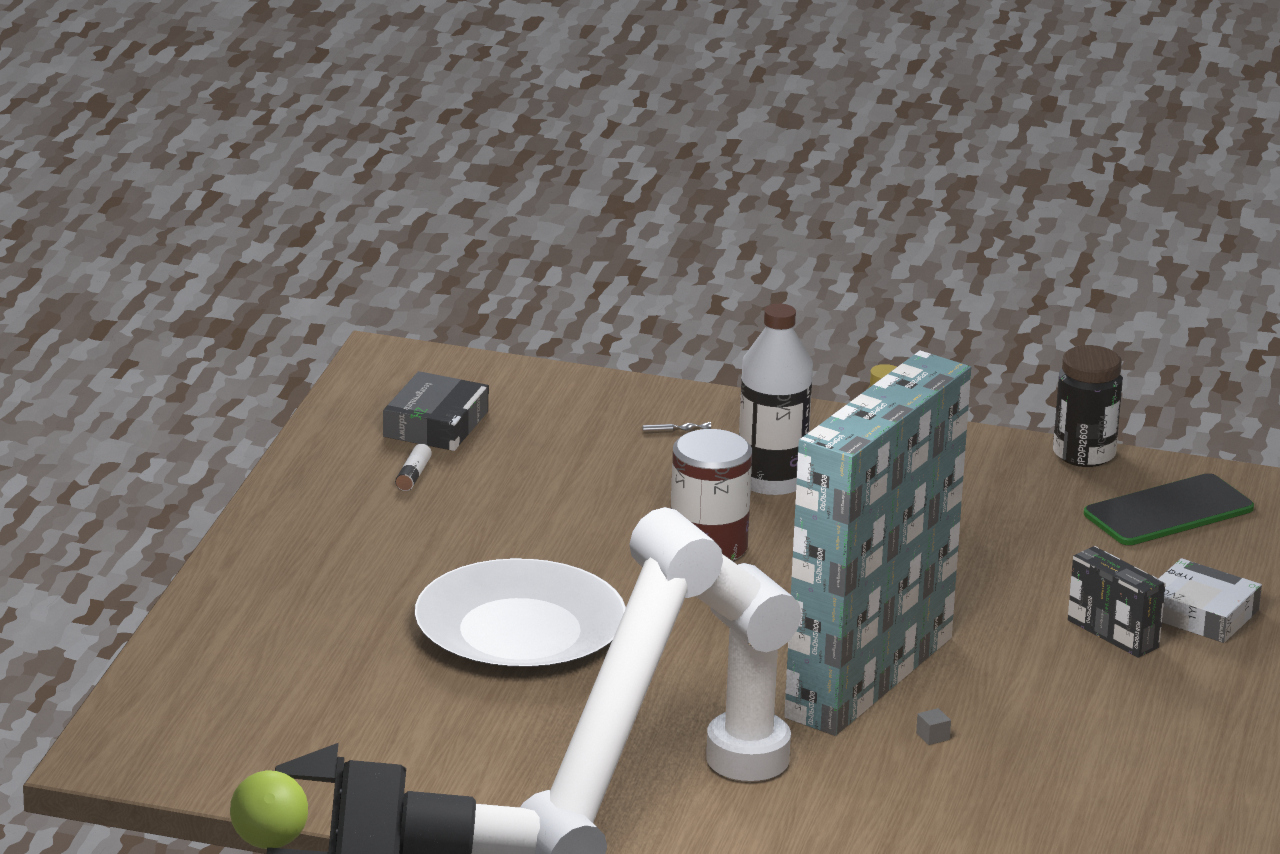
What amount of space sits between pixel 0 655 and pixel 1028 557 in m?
1.999

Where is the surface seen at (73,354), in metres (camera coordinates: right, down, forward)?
(-0.834, -0.107, 6.533)

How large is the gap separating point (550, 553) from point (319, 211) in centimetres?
289.4

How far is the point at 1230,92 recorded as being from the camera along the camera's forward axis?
7511mm

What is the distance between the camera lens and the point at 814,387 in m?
6.510

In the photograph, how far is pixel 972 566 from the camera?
416.6 cm

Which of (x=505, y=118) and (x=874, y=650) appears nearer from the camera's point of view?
(x=874, y=650)

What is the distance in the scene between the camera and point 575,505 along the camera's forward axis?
424.8 cm

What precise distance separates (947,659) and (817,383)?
252.1 cm

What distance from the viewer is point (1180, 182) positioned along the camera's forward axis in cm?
718.3

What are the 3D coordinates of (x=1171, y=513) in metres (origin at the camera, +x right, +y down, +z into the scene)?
(0.509, 0.083, 4.251)

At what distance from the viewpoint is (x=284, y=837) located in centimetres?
356.5

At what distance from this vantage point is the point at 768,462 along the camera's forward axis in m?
4.262

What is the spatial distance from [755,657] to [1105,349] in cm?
71.4

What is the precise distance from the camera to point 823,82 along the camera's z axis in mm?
7497

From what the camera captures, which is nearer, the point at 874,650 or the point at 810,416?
the point at 874,650

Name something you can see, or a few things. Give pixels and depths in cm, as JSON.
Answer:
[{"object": "plate", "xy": [520, 612], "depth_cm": 405.9}, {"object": "block", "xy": [933, 726], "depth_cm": 387.7}]
